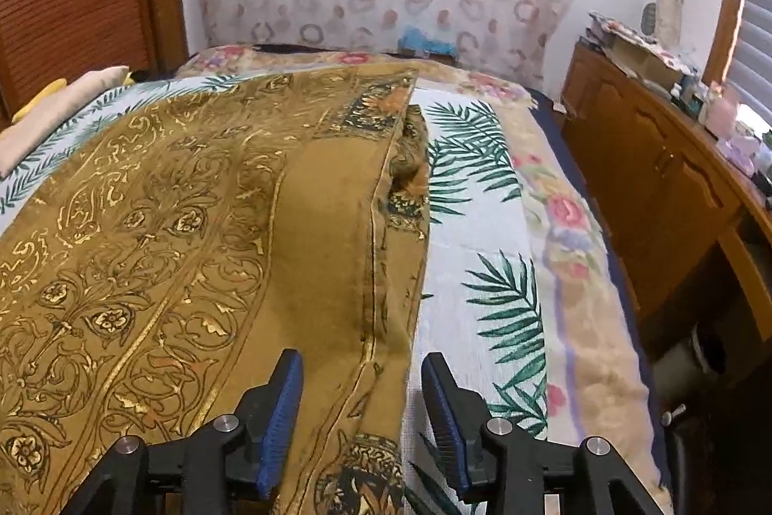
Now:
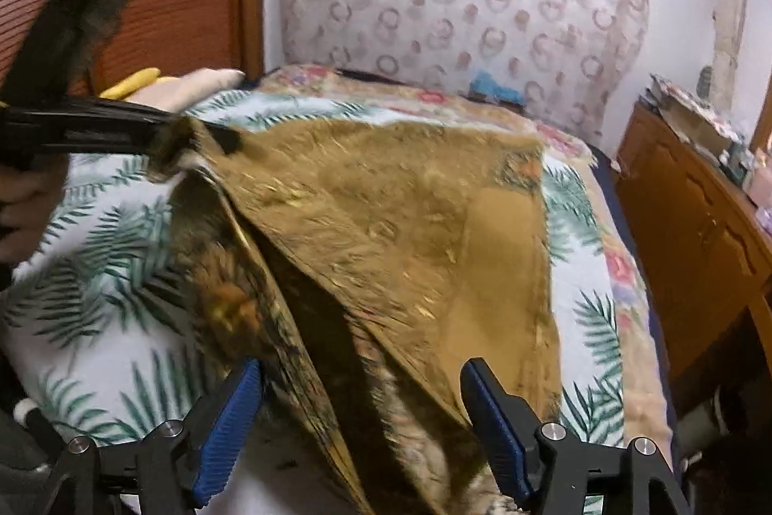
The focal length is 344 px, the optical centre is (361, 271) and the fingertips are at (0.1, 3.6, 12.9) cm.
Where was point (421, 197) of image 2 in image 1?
[234, 169]
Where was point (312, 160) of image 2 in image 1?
[145, 148]
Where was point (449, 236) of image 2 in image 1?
[255, 218]
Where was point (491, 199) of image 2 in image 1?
[314, 155]
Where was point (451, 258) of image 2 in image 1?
[259, 249]
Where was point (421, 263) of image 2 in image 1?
[227, 258]
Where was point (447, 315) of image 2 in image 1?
[243, 330]
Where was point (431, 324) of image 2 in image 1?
[217, 346]
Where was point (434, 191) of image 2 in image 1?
[247, 157]
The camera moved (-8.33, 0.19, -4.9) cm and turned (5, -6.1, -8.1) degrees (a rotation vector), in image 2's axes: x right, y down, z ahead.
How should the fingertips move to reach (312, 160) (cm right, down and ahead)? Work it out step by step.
Match in image 1: (145, 148)
Lens distortion: too large to triangulate
Estimated depth ≈ 28.0 cm
Right of the camera ≈ -4.1 cm
Down from the camera ≈ -9.5 cm
From the fingertips = (right, down, depth) − fingertips = (-4.1, -9.5, 28.0) − (0.1, 3.6, 12.9) = (-4.2, -13.1, 15.1) cm
Between the fingers? no
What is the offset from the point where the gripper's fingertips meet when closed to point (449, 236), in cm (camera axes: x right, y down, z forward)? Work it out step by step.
Match in image 1: (255, 218)
Lens distortion: small
Without the rotation = (255, 218) rotated by (-5, 6.1, 8.1) degrees = (301, 238)
Shift in x = 301 − 449 = -148 px
Pixels from centre = 301 − 361 = -60 px
Depth = (focal length × move right − pixels from centre × move ahead) ÷ shift = (344 × (-8.33) − (-60) × (-4.9)) ÷ (-148) = (-2865.52 − 294) ÷ (-148) = -3159.52 ÷ (-148) = 21.3 cm
Right of the camera ≈ 5.7 cm
Down from the camera ≈ -2.2 cm
From the fingertips = (right, down, depth) − fingertips = (5.7, -2.2, 21.3) − (0.1, 3.6, 12.9) = (5.6, -5.8, 8.4) cm
Between the fingers? no
